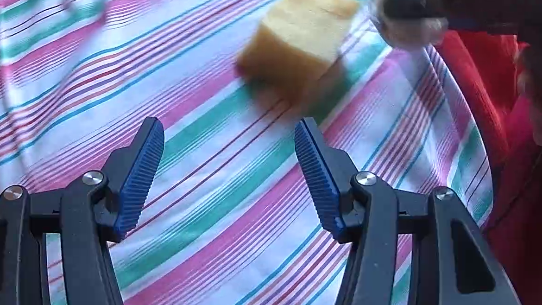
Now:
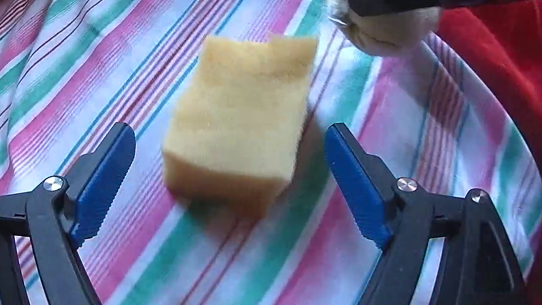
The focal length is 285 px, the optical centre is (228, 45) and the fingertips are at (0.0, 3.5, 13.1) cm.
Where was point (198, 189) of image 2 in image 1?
[264, 65]
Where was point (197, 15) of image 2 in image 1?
out of view
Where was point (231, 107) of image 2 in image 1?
[304, 18]
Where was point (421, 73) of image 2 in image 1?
[417, 66]
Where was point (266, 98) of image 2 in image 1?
[324, 21]
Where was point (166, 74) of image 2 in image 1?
[250, 0]
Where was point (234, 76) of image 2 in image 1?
[309, 4]
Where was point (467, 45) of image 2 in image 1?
[453, 61]
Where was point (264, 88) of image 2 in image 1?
[324, 17]
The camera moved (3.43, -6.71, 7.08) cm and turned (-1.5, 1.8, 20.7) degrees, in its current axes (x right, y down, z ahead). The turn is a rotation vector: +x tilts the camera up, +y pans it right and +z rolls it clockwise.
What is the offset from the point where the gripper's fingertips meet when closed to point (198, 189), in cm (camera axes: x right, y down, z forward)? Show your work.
In image 1: (264, 65)
Lens distortion: too large to triangulate
Depth by eye ≈ 12.0 cm
Right of the camera ≈ -1.4 cm
Down from the camera ≈ 6.7 cm
From the fingertips = (right, down, depth) - fingertips = (-1.4, 6.7, 12.0) - (0.0, 3.5, 13.1) = (-1.4, 3.2, -1.1) cm
Between the fingers? no
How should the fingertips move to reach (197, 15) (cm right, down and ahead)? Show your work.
In image 1: out of view, so can't triangulate
Depth by eye ≈ 20.4 cm
Right of the camera = (x - centre x) * depth / focal length = (197 - 228) * 20.4 / 285 = -2.2 cm
Down from the camera = (y - centre y) * depth / focal length = (15 - 45) * 20.4 / 285 = -2.1 cm
From the fingertips = (right, down, depth) - fingertips = (-2.2, -2.1, 20.4) - (0.0, 3.5, 13.1) = (-2.2, -5.6, 7.3) cm
Between the fingers? no
